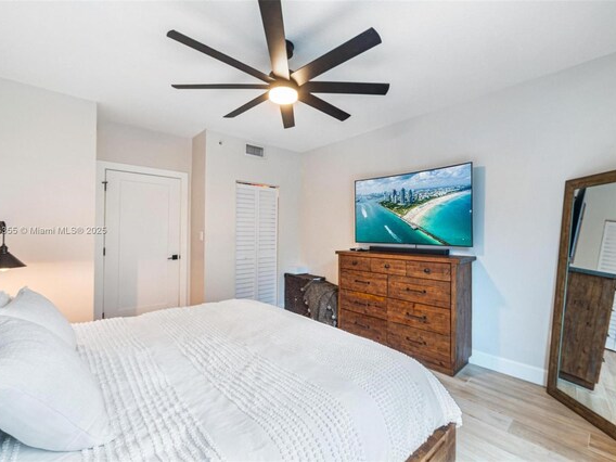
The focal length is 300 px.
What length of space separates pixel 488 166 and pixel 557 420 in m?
2.05

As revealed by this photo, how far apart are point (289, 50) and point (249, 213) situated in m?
2.55

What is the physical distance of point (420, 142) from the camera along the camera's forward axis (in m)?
3.28

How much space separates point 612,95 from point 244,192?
3787 millimetres

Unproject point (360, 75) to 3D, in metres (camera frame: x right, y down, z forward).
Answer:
(0.44, -1.29, 2.46)

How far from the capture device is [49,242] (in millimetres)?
2823

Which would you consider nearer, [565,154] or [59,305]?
[565,154]

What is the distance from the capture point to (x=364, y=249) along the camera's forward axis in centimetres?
363

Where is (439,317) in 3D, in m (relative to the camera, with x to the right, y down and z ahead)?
(1.17, 0.76, 2.60)

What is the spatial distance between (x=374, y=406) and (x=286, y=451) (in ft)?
1.32

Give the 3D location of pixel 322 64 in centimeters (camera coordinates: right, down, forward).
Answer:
(9, -98, 175)

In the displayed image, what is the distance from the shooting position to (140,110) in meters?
3.26

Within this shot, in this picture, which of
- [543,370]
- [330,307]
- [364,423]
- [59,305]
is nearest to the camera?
[364,423]

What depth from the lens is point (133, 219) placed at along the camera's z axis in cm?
376

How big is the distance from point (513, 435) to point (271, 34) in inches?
108

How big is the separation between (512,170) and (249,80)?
96.7 inches

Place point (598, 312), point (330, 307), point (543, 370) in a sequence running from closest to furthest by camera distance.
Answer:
point (598, 312) < point (543, 370) < point (330, 307)

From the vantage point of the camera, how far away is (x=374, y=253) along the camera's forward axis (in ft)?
10.5

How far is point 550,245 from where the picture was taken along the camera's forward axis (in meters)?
2.40

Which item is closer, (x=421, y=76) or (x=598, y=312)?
(x=598, y=312)

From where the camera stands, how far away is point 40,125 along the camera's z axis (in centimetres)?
278

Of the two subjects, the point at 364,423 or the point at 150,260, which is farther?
the point at 150,260

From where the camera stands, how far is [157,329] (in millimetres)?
1873
